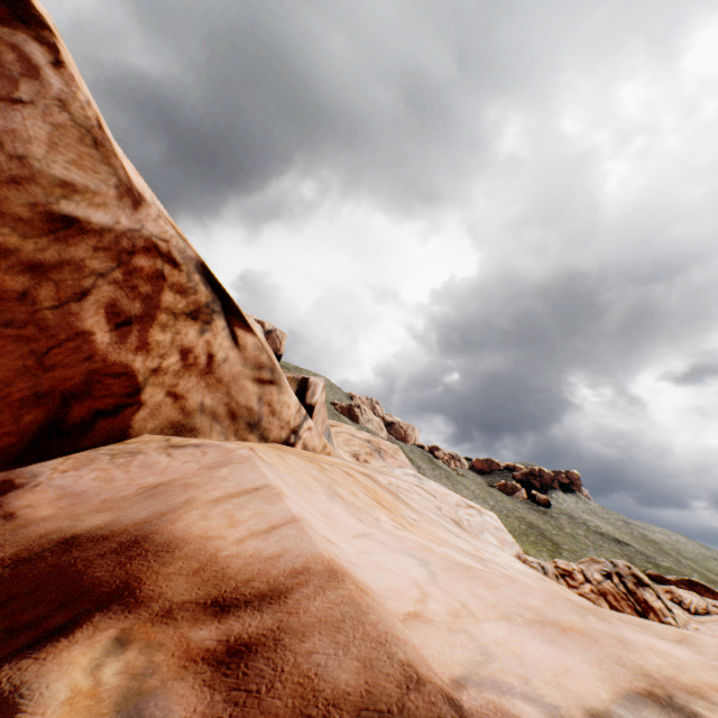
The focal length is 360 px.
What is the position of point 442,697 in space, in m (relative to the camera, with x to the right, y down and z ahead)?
(0.35, 1.42, 1.50)

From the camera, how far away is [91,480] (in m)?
4.35

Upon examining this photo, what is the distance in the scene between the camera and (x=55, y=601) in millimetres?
2156

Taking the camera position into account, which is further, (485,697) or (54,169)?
(54,169)

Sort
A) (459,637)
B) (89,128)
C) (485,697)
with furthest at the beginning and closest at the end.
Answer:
(89,128), (459,637), (485,697)

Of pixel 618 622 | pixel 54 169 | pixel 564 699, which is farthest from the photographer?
pixel 54 169

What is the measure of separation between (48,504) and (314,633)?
3.72 meters

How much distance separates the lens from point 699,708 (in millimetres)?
2074

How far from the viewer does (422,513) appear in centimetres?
733

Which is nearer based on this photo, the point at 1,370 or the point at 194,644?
the point at 194,644

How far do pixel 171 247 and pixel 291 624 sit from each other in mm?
6696

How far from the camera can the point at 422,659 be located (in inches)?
72.1

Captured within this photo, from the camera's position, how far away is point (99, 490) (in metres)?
4.05

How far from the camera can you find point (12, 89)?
17.6 ft

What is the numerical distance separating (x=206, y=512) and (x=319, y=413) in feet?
38.8

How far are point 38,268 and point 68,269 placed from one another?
1.14ft

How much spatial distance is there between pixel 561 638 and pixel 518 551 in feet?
64.2

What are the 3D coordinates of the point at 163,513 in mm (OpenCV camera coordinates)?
(-1748, 1377, 3205)

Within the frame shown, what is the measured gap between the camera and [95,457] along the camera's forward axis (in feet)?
16.6

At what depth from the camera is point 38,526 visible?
3.29m

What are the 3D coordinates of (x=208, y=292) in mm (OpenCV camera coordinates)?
(-3069, -1357, 7301)

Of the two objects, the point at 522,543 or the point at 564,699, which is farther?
the point at 522,543

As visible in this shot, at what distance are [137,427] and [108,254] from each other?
2849 millimetres
